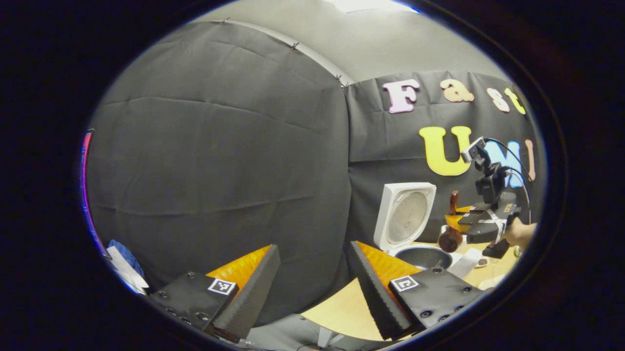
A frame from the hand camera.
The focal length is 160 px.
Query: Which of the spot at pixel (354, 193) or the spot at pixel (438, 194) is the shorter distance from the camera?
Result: spot at pixel (438, 194)
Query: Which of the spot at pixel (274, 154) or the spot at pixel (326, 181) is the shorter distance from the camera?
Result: spot at pixel (274, 154)
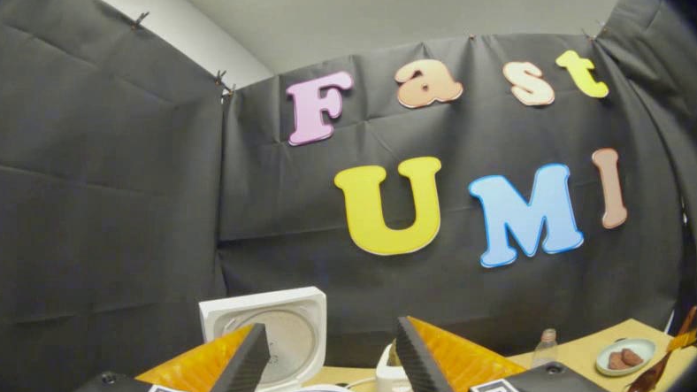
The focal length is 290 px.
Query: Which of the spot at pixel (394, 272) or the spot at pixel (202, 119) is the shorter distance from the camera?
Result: spot at pixel (394, 272)
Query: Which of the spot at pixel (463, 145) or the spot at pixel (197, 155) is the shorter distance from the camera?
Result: spot at pixel (463, 145)
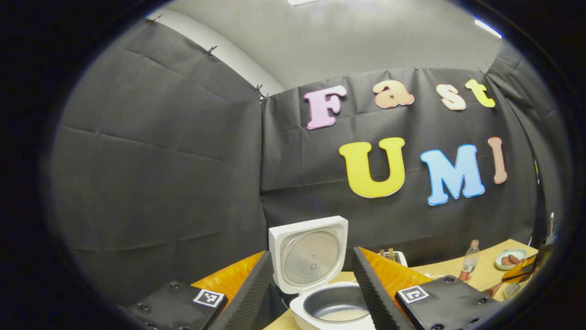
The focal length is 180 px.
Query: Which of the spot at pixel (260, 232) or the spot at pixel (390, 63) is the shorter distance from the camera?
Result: spot at pixel (260, 232)
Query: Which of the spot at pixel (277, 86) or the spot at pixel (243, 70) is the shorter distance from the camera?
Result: spot at pixel (243, 70)
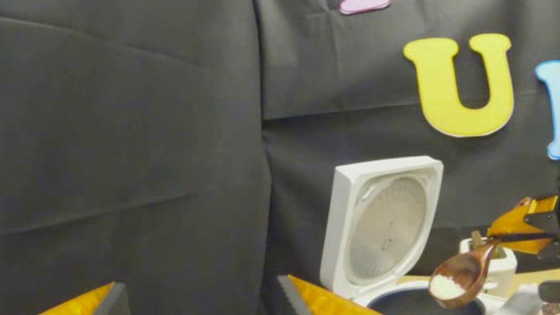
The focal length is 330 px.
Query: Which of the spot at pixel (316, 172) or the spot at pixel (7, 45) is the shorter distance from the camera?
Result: spot at pixel (7, 45)
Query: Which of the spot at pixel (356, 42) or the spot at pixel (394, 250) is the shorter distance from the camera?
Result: spot at pixel (394, 250)
